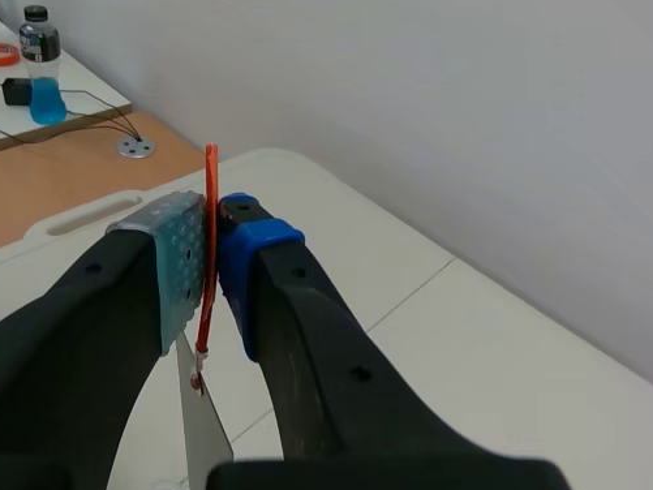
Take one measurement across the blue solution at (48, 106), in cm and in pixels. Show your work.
Real span ≈ 8.9 cm
Endpoints: (48, 78), (48, 124)
Span in pixels = 124 - 78 = 46 px
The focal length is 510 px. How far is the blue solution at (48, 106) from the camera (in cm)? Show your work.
Depth = focal length * real span / span in pixels = 510 * 8.9 / 46 = 98.7 cm
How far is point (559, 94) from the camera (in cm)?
52.8
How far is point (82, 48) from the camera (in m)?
1.226
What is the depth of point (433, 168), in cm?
66.8
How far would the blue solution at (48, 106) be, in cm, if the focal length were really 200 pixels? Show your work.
Depth = focal length * real span / span in pixels = 200 * 8.9 / 46 = 38.7 cm
